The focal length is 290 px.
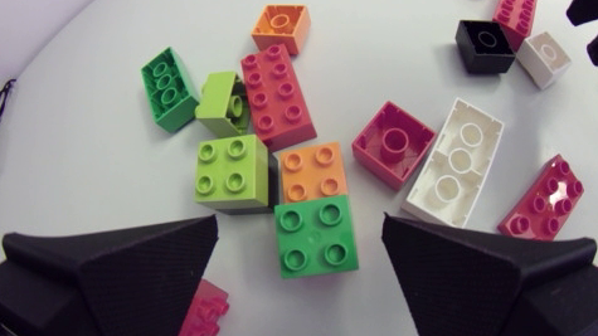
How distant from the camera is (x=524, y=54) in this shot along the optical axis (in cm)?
13.8

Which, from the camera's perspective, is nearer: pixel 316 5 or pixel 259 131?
pixel 259 131

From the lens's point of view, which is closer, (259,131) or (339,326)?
(339,326)

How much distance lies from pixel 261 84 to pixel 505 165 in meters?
0.154

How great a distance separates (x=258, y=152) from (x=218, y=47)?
12.6 cm

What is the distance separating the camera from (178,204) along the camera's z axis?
175mm

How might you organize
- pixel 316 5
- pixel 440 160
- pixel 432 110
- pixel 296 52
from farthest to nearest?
pixel 316 5
pixel 296 52
pixel 432 110
pixel 440 160

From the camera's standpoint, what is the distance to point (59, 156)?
228mm

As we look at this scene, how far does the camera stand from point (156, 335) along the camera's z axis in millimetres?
66

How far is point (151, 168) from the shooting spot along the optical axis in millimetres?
190

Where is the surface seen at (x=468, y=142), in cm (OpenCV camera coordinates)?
(8.7, -1.2, 12.8)

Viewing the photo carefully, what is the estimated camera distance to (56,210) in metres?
0.207

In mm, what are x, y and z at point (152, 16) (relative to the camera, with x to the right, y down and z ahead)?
(-164, -166, 257)

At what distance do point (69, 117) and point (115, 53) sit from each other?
0.090 m

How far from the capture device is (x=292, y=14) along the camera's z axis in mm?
181

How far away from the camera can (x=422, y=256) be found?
0.260 ft

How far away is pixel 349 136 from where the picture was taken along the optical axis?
0.536ft

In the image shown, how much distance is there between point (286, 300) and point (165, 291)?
8.4cm

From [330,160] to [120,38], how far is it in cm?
29.6

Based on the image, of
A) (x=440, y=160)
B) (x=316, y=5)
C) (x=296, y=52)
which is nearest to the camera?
(x=440, y=160)

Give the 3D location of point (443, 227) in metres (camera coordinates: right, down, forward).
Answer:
(0.043, 0.018, 0.077)

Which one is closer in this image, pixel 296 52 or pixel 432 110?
pixel 432 110

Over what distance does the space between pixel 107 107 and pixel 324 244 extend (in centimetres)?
24.2
